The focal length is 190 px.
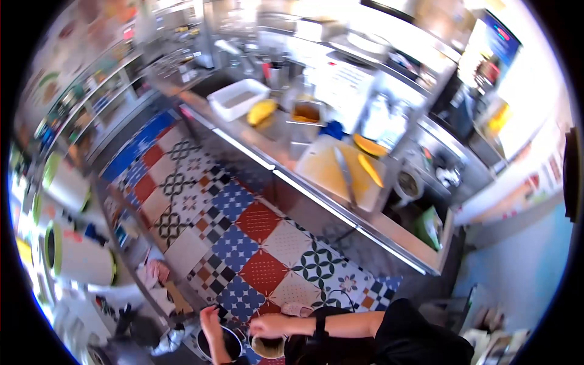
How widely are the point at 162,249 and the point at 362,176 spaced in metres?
1.68

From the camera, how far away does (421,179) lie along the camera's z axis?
0.90 meters

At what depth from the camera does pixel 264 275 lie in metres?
1.32

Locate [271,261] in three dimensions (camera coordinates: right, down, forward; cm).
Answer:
(-18.5, 68.9, 137.5)

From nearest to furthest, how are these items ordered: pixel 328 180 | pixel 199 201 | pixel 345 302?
1. pixel 328 180
2. pixel 345 302
3. pixel 199 201

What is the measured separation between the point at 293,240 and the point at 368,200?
866 millimetres

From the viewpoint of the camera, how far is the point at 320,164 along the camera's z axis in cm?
87.3

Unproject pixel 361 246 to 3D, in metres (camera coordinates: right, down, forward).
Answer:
(0.552, 0.582, 1.388)

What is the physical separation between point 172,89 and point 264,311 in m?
2.31

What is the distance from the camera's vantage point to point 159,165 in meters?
1.80

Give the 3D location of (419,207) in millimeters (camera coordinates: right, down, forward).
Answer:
(791, 201, 979)

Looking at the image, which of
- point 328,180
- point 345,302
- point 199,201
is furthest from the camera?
point 199,201

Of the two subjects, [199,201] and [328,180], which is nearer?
[328,180]

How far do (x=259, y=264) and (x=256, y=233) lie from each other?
0.26 meters

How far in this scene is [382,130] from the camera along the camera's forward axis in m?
0.90

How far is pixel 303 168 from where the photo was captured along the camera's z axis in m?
0.86

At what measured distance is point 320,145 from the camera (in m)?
0.91

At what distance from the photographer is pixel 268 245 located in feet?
4.72

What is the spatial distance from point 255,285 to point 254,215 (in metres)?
0.60

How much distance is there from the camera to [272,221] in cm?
154.5

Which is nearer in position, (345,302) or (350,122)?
(350,122)

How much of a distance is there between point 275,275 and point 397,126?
1.32 metres

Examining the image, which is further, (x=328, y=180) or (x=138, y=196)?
(x=138, y=196)
